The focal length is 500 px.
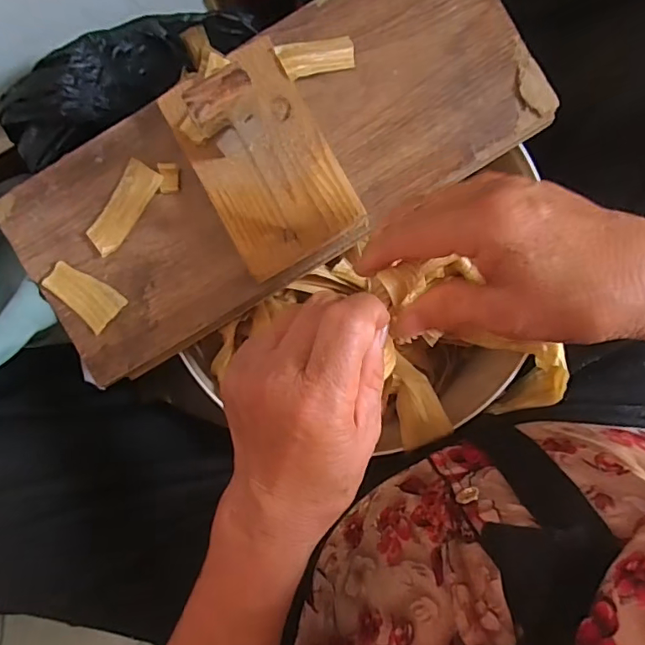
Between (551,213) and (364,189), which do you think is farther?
(364,189)

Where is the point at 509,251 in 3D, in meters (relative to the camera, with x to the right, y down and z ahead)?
(0.079, -0.030, 0.212)

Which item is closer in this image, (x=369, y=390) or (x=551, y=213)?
(x=551, y=213)

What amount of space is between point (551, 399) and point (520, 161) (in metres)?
0.184

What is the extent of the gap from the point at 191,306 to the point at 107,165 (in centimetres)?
11.9

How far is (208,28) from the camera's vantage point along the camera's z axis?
506 mm

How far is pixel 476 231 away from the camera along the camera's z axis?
0.709 feet

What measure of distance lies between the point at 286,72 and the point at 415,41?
0.098m

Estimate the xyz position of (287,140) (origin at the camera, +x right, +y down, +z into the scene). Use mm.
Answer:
(-24, -125, 345)

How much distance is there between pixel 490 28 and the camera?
0.358 m

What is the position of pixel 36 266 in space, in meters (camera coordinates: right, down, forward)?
(-0.209, -0.041, 0.368)

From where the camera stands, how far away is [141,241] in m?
0.370

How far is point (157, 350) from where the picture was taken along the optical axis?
0.370 meters

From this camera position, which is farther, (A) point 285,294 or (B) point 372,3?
(A) point 285,294

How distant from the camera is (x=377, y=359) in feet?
0.817

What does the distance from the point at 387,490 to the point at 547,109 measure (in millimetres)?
294

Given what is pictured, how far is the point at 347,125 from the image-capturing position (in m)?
0.361

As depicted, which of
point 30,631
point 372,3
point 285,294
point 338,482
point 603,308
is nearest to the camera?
point 603,308

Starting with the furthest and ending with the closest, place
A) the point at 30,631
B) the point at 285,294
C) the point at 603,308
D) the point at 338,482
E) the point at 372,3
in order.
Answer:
the point at 30,631 > the point at 285,294 > the point at 372,3 > the point at 338,482 > the point at 603,308

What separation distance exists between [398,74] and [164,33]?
0.854ft

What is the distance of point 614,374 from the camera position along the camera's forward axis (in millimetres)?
384

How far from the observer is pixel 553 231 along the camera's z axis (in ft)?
0.683

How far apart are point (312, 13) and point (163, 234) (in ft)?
0.627
